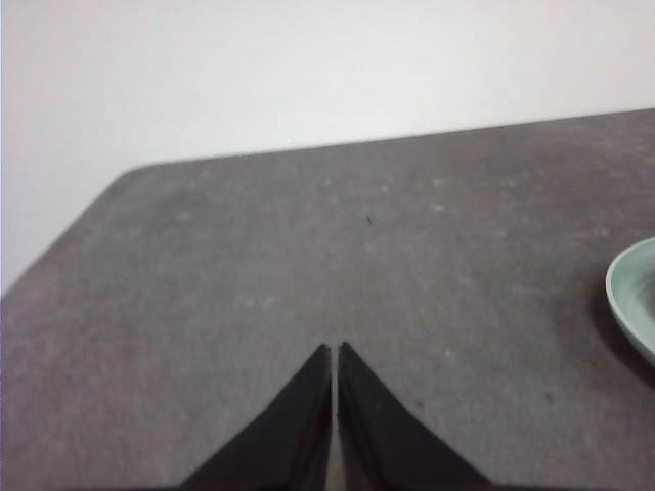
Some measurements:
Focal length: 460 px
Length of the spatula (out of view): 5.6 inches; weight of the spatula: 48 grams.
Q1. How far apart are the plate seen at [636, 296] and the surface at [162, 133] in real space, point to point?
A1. about 61.8 centimeters

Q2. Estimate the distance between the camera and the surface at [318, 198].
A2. about 53.8 centimeters

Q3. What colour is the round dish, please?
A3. Pale green

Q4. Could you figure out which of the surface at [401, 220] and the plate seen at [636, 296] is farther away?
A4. the surface at [401, 220]

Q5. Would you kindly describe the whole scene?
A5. A dark, speckled grey-brown surface fills most of the view, with a plain pale background behind it. Part of a round, light green dish is visible at the right edge, and the dark tips of a gripper point in from the bottom.

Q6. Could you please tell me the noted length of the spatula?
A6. The spatula's noted length is 5.6 inches.

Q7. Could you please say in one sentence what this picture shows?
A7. A mostly bare, dark speckled surface is seen from a gripper's camera, with part of a round dish at the right edge.

